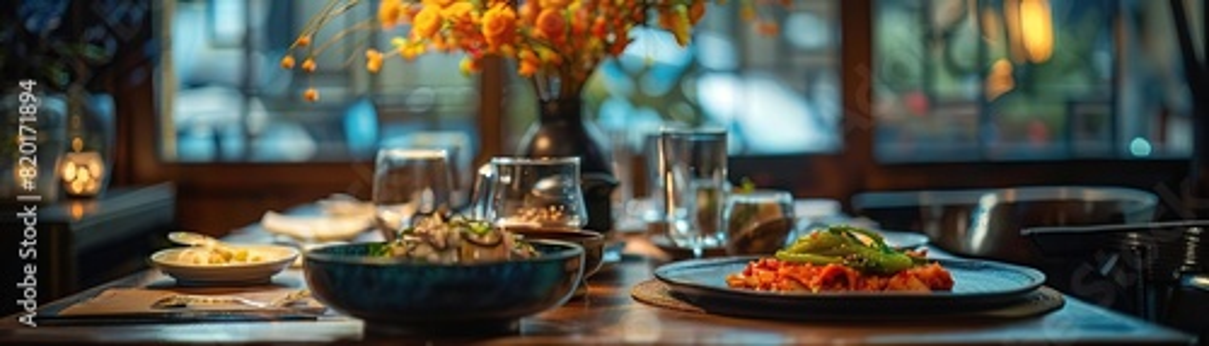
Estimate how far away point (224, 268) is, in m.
1.94
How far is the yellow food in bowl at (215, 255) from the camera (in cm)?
201.8
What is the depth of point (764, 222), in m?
2.32
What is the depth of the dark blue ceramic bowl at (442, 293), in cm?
139.1
